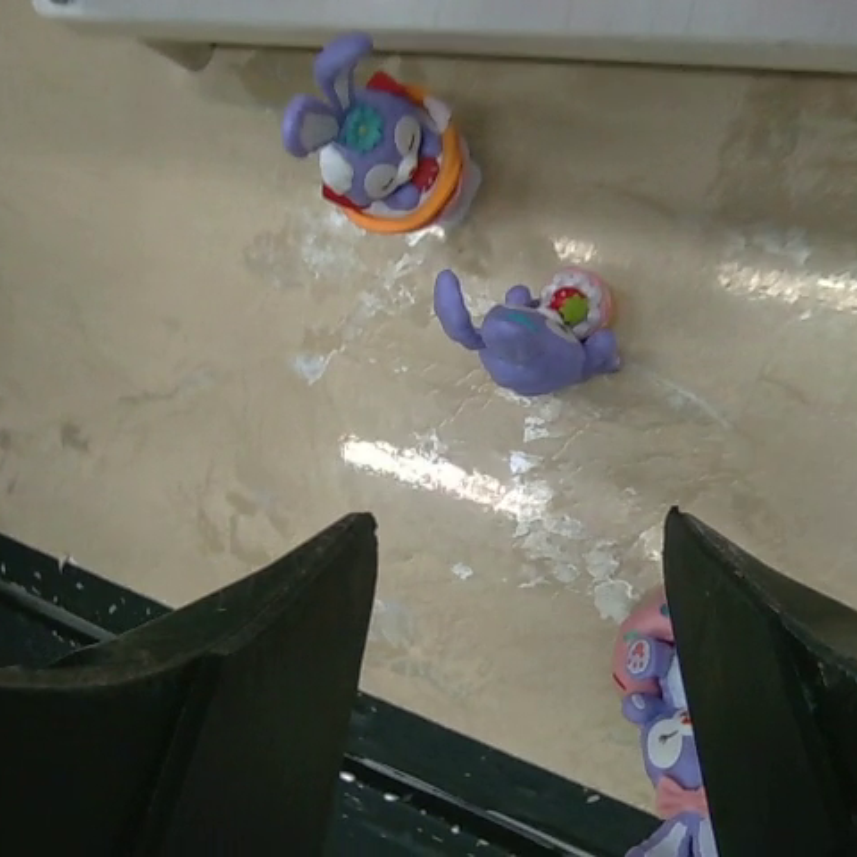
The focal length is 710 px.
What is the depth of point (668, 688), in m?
0.24
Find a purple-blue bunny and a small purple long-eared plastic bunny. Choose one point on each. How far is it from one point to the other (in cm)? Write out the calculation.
Purple-blue bunny: at (527, 347), depth ≈ 21.5 cm
Small purple long-eared plastic bunny: at (368, 133), depth ≈ 21.7 cm
Offset across the image ≈ 8.3 cm
Depth offset = 21.7 - 21.5 = 0.2 cm
Total distance = sqrt(offset across the image^2 + depth offset^2) = sqrt(8.3^2 + 0.2^2) = 8.3 cm
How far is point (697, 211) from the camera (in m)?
0.26
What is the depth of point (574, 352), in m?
0.23
